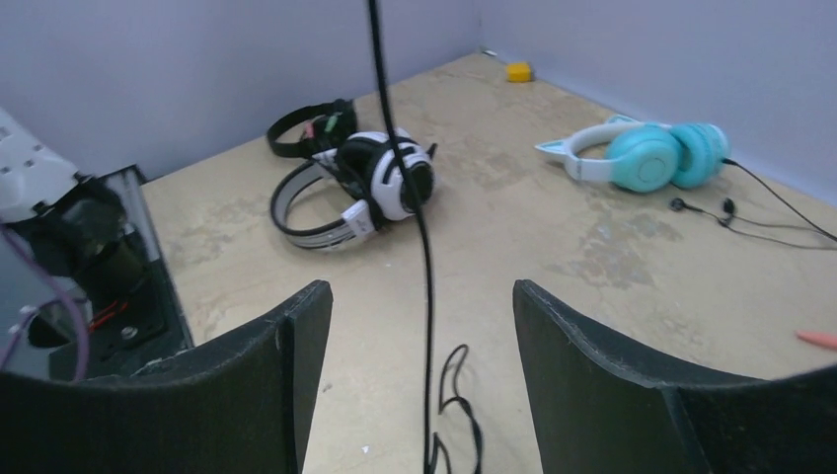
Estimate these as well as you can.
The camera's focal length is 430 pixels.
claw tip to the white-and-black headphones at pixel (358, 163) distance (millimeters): 419
